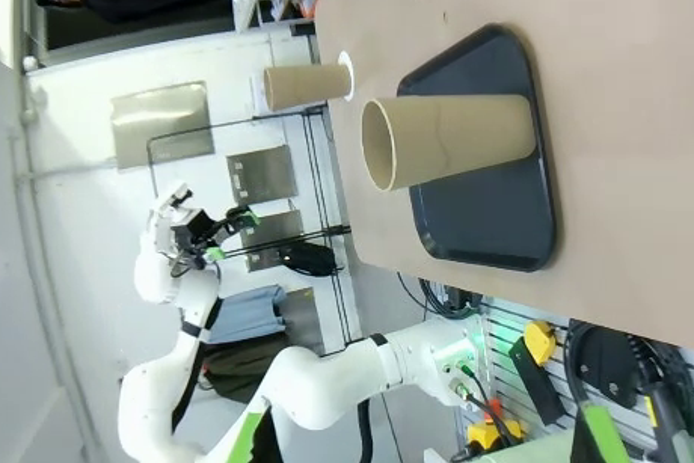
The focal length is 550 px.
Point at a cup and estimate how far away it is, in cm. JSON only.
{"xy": [420, 141], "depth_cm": 45.9}
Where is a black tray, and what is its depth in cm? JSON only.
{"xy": [491, 216], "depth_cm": 64.4}
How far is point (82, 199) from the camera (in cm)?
374.7
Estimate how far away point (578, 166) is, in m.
0.480
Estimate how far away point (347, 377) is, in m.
0.986
